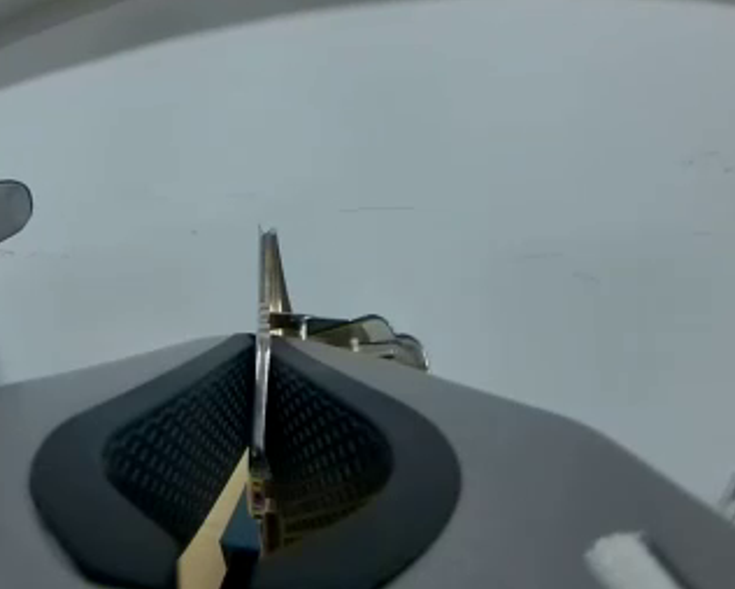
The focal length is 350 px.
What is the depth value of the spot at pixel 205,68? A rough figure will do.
I'd say 40 centimetres.
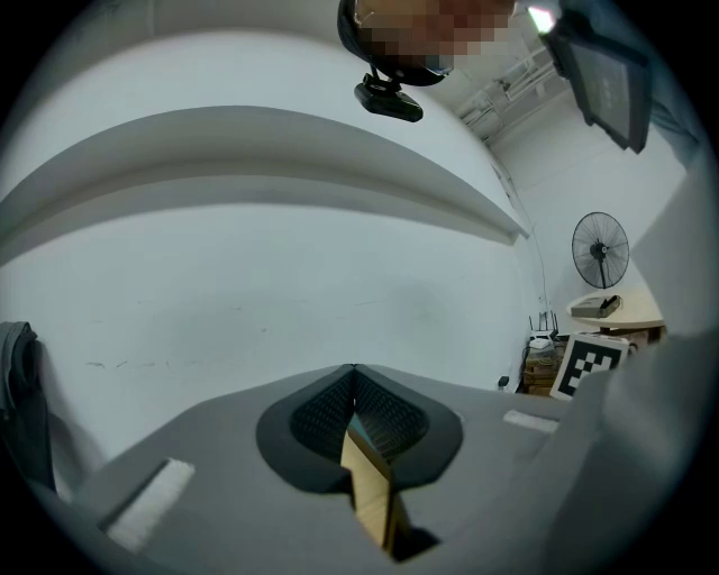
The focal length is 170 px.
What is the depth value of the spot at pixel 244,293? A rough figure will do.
I'd say 33 centimetres.
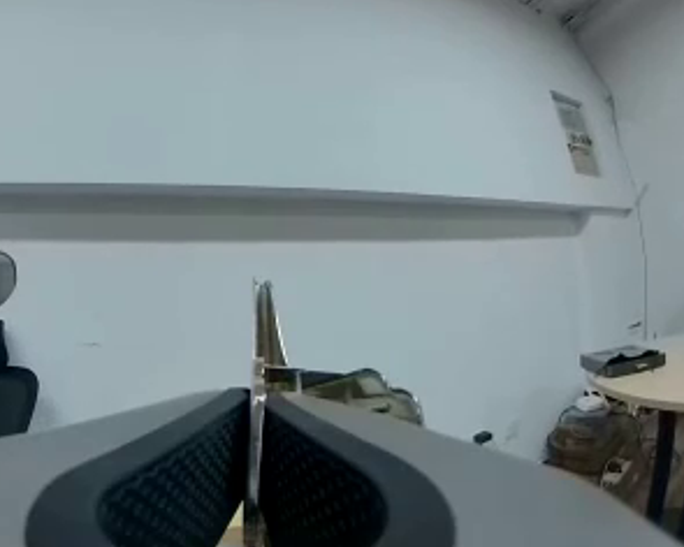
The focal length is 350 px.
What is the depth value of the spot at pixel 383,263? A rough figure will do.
I'd say 150 centimetres.
